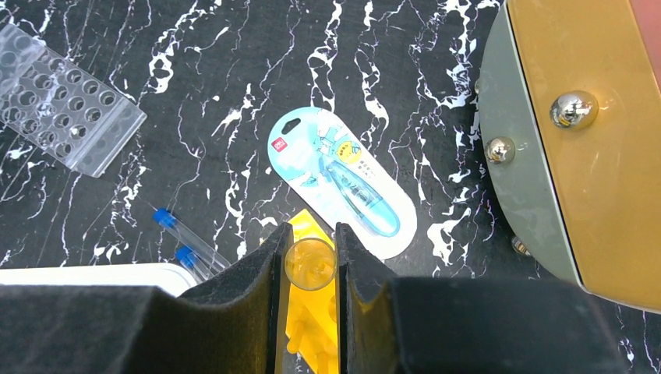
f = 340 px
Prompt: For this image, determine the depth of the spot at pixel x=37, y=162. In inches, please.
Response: approx. 12.3 inches

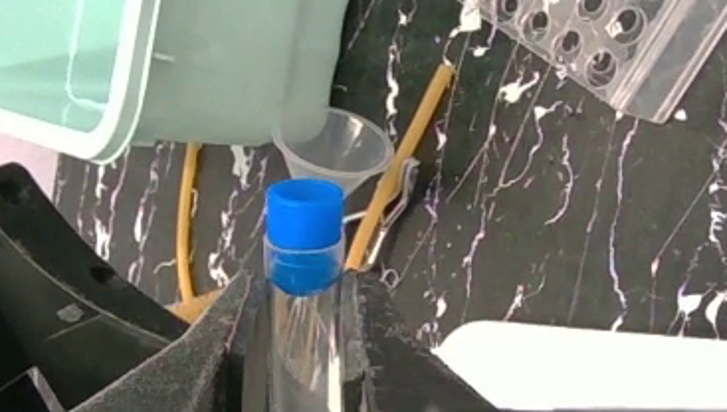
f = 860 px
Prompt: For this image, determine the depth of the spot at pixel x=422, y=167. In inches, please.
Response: approx. 17.2 inches

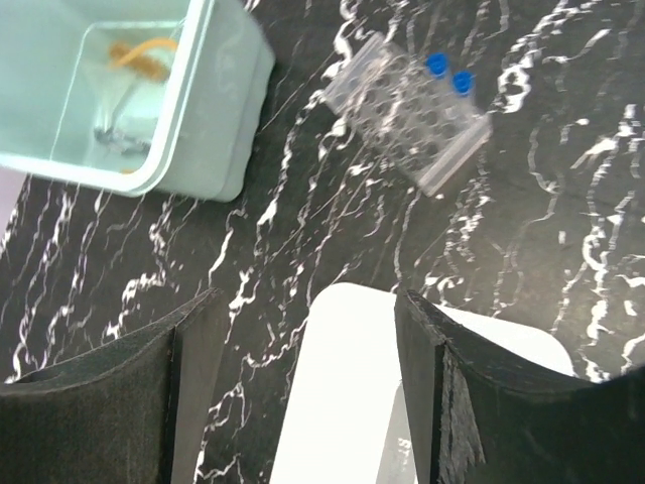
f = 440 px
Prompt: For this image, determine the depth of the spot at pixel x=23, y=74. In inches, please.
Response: approx. 18.9 inches

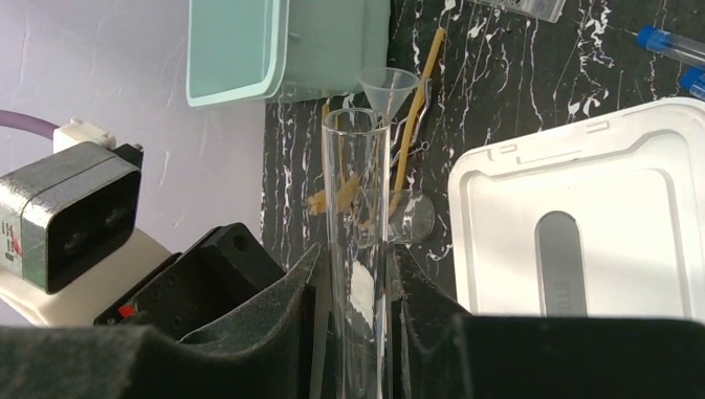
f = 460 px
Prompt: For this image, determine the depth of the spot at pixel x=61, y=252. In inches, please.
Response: approx. 6.4 inches

